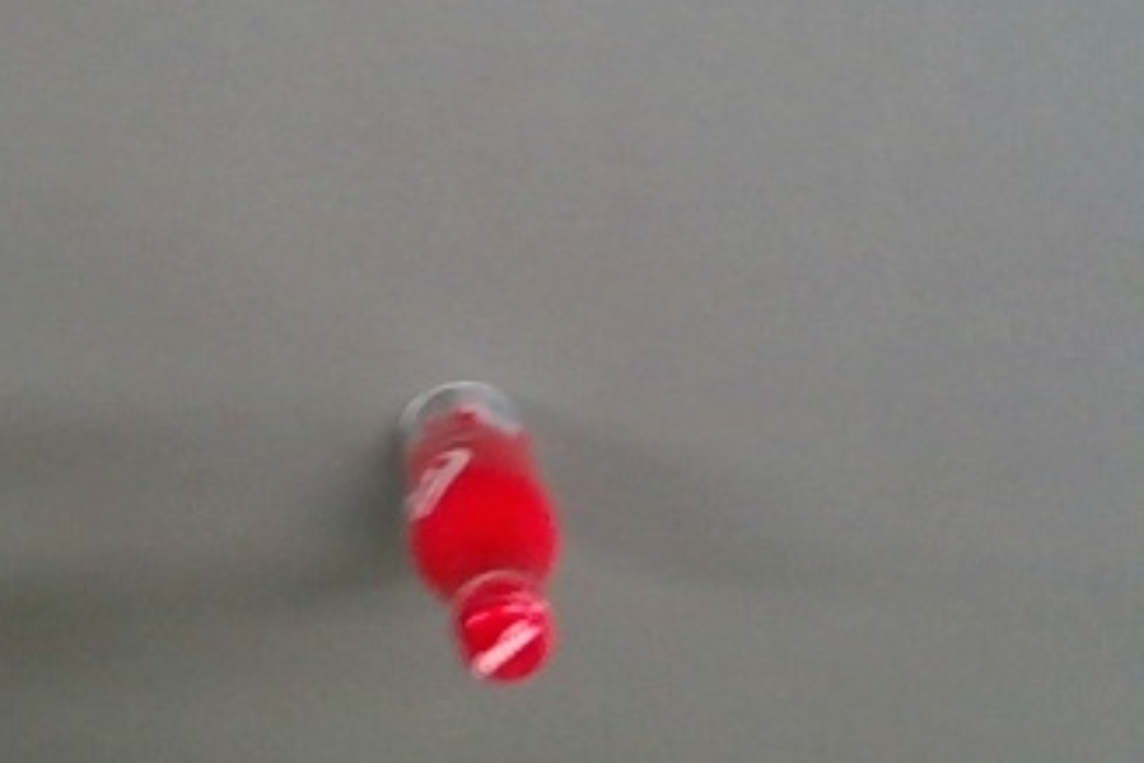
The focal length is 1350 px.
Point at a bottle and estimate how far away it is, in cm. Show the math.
Location: (477, 502)
Edge pixels: (411, 536), (558, 527)
Size in the image = sqrt((558 - 411)^2 + (536 - 527)^2) = 147 px
Physical size: about 4.8 cm
Depth = focal length * physical size / size in the image = 1350 * 4.8 / 147 = 44.1 cm
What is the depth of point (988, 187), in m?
0.55
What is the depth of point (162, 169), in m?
0.53
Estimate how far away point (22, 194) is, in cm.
53.4
